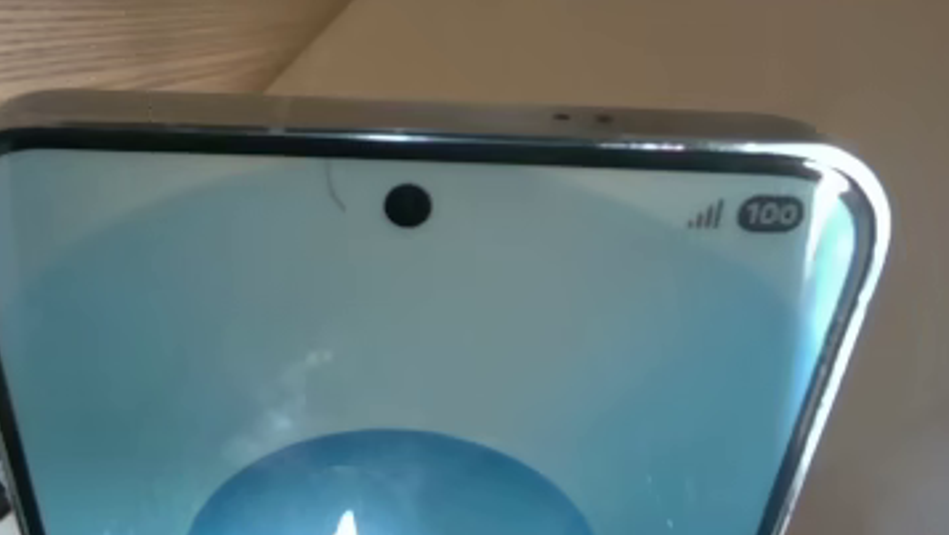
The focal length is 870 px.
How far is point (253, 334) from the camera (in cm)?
6.8
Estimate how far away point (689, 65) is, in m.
0.752
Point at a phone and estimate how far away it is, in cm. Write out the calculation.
Pixel: (410, 350)
Edges: (3, 443), (814, 443)
Apparent span = 814 - 3 = 811 px
Physical span ≈ 6.9 cm
Distance = focal length · physical span / apparent span = 870 · 6.9 / 811 = 7.4 cm
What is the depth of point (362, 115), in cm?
6.3
